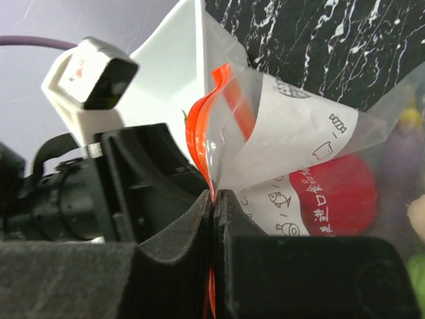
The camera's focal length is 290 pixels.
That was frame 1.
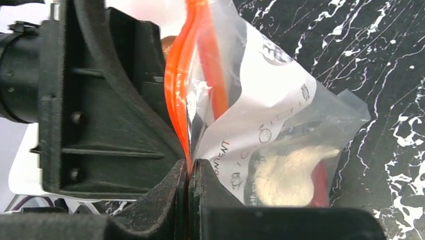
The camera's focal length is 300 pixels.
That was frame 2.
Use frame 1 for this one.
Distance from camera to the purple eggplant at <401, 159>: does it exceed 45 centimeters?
No.
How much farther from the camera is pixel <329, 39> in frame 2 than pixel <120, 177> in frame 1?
28.2 centimeters.
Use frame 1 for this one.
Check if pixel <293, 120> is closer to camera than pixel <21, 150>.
Yes.
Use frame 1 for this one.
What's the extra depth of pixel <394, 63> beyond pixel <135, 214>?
~15.7 centimeters.
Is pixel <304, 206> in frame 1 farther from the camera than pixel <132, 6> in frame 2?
No.
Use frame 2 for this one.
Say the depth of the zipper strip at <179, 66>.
~13.4 centimeters.
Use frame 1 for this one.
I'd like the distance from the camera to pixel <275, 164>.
~16.1 centimeters.
